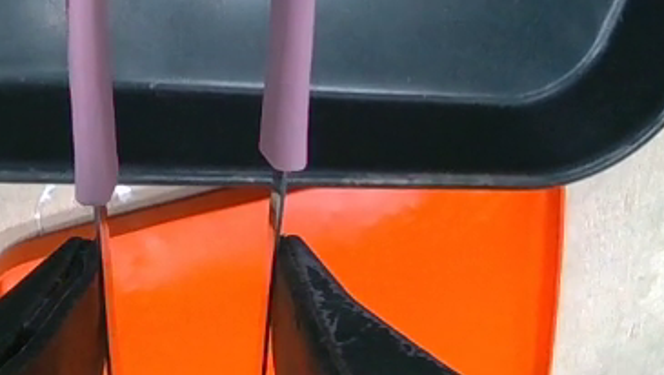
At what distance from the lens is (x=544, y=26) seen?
0.228 meters

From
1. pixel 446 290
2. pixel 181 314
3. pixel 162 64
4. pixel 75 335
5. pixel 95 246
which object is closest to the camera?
pixel 75 335

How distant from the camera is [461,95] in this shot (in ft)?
0.775

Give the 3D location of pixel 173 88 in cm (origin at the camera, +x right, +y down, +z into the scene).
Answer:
(-4.3, -2.7, 20.7)

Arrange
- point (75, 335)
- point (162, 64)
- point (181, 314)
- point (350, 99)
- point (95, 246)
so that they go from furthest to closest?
point (181, 314)
point (350, 99)
point (162, 64)
point (95, 246)
point (75, 335)

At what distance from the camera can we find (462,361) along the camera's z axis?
320 millimetres

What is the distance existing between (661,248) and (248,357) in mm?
159

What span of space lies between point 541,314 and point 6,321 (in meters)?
0.248

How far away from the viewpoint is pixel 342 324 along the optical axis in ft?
0.330

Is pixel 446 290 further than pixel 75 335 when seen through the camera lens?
Yes

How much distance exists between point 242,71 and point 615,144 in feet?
0.357

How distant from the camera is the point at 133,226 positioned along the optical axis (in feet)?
0.756

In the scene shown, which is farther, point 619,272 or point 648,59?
point 619,272

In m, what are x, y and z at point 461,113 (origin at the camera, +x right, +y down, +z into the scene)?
(0.037, -0.022, 0.236)

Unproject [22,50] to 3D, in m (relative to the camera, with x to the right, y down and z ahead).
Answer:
(-0.078, -0.035, 0.188)

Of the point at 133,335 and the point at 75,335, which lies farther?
the point at 133,335

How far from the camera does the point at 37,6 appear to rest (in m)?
0.182

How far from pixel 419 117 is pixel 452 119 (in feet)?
0.034

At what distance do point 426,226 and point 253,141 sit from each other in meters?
0.080

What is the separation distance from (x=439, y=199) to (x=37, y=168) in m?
0.128

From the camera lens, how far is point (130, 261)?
0.239m

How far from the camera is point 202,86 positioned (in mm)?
209

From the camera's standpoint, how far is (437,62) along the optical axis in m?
0.226
